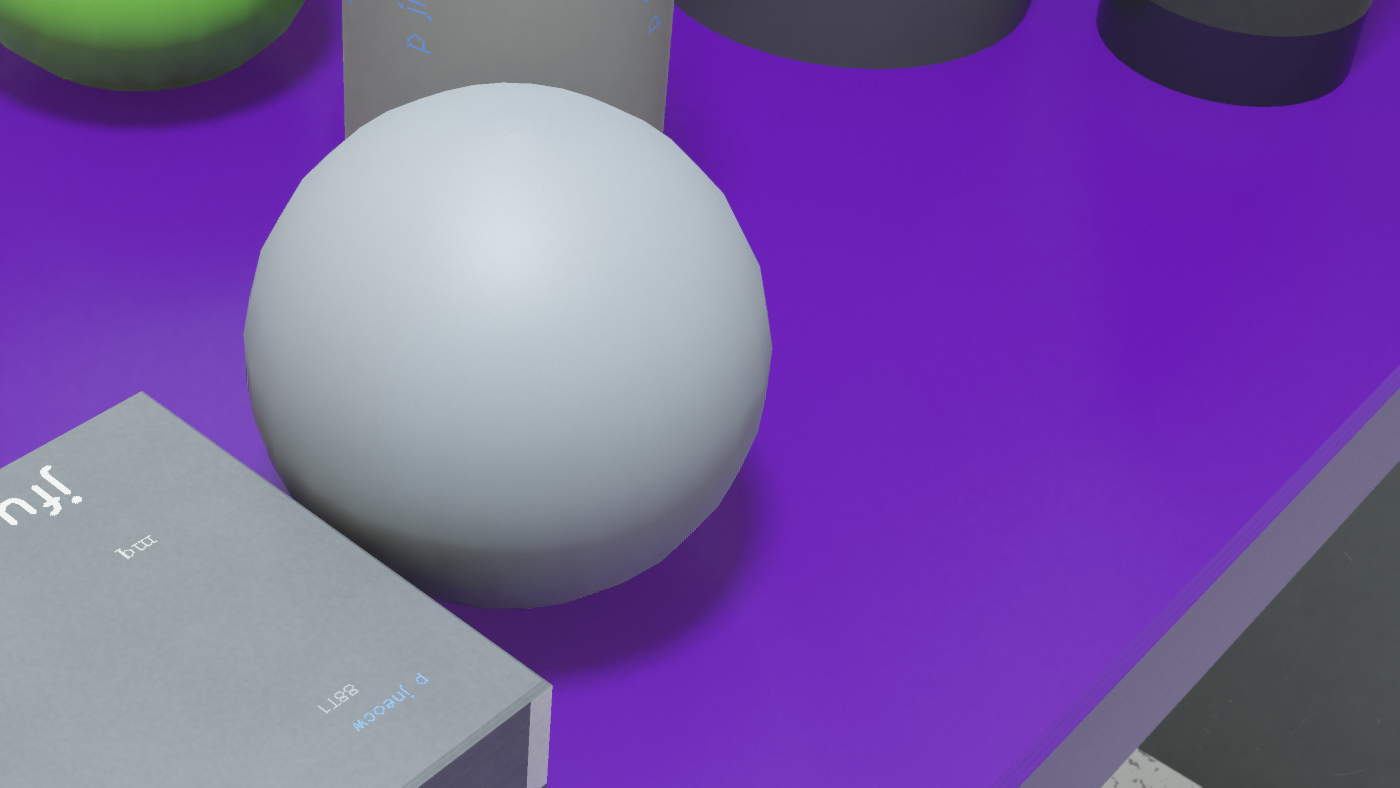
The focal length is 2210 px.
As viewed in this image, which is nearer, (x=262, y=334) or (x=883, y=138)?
(x=262, y=334)

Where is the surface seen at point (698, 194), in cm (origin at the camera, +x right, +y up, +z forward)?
(0.0, 2.4, 26.9)

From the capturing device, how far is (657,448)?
0.259 meters

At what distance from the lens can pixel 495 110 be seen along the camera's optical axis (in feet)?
0.868

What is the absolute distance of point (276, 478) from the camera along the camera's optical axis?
30.9 centimetres

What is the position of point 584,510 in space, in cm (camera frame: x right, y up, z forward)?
(-1.3, -1.4, 25.8)

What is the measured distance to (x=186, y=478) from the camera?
26.8cm

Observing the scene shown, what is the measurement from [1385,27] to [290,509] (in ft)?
0.874

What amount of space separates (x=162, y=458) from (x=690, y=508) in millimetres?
65

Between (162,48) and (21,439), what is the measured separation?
3.05 inches

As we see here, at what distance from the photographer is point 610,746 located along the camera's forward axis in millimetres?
277

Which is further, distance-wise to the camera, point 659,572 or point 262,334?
point 659,572

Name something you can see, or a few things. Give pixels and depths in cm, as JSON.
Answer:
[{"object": "ball", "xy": [508, 344], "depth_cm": 25.0}]

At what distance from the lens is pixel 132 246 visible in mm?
348

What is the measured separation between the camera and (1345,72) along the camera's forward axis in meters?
0.416

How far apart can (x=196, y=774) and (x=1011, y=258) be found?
0.590 feet

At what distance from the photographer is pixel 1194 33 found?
0.403 meters

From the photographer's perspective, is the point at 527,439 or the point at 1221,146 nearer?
the point at 527,439
